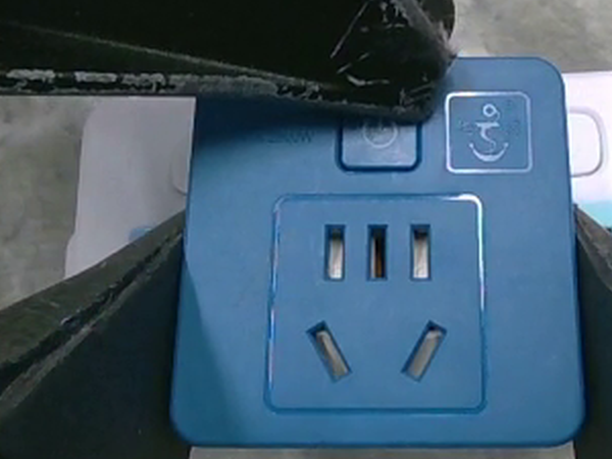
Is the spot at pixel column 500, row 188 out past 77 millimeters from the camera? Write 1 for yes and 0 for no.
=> 1
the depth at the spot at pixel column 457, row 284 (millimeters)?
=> I'd estimate 117 millimeters.
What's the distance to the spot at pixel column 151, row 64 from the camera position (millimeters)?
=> The depth is 99 millimeters.
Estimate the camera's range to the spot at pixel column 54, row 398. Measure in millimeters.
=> Maybe 90 millimeters.
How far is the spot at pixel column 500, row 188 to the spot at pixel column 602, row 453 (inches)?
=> Best guess: 1.5 inches.
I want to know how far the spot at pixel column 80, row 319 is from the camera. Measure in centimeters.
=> Roughly 9.9 centimeters from the viewpoint.
